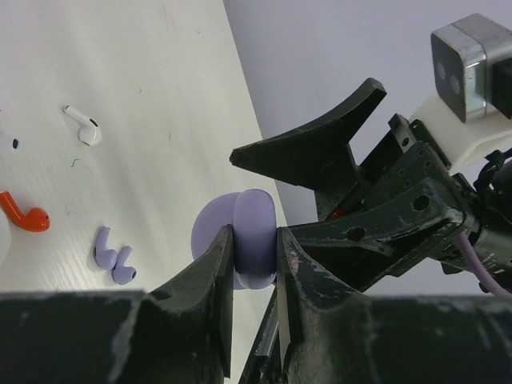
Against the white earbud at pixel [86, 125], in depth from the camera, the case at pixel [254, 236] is closer.
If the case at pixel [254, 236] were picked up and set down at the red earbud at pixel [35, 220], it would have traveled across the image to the left.
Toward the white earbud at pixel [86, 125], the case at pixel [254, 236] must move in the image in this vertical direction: up.
